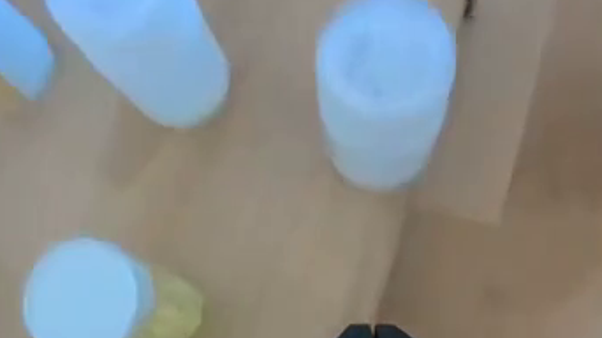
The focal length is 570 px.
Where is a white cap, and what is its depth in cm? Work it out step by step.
Location: (90, 289)
Edge pixels: (37, 262), (129, 336)
Size in pixels = √((129 − 37)² + (336 − 262)²) = 118 px
True size ≈ 2.7 cm
Distance = focal length × true size / size in pixels = 570 × 2.7 / 118 = 13.0 cm
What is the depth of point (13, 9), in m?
0.181
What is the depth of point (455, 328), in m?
0.220
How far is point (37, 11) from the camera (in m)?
0.199
